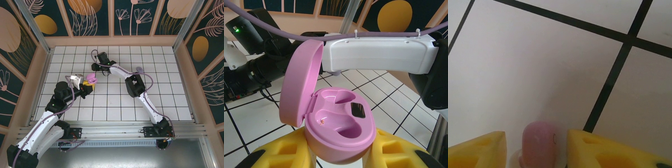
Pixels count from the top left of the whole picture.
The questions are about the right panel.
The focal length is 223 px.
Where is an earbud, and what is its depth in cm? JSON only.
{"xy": [537, 150], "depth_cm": 8.8}
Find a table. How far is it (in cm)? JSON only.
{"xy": [548, 35], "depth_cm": 11.3}
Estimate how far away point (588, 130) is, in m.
0.09
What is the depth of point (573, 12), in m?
0.11
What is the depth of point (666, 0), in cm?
9.2
